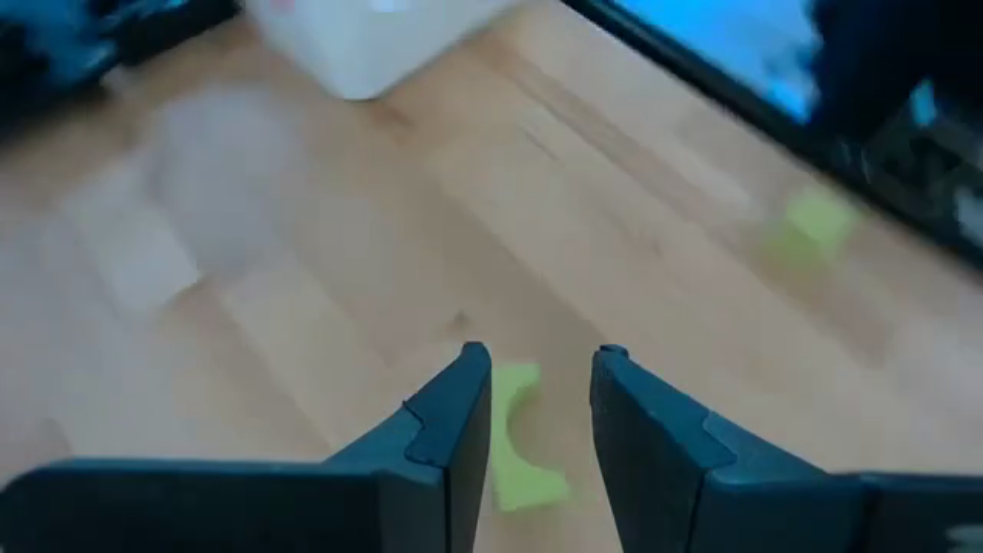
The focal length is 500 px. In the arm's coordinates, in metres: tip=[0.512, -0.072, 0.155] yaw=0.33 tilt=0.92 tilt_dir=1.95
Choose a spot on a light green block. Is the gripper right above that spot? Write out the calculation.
Light green block: at (530, 486)
Going straight down, the gripper lands at: (540, 491)
Error right in the picture ≈ -0.004 m
Error up in the picture ≈ 0.003 m
Picture right, in the arm's axes = (cos(yaw), sin(yaw)) = (cos(0.33), sin(0.33)) = (0.946, 0.324)
Picture up, in the arm's axes = (-sin(yaw), cos(yaw)) = (-0.324, 0.946)
Move = error right * picture right + error up * picture up = -0.004 * (0.946, 0.324) + 0.003 * (-0.324, 0.946) = (-0.005, 0.002) m
Target = tip + move = (0.512, -0.072) + (-0.005, 0.002) = (0.507, -0.070) m
Distance to move = sqrt((-0.005)^2 + 0.002^2) = 0.005 m
Lined up (within 0.02 m)? 0.005 < 0.02, so yes
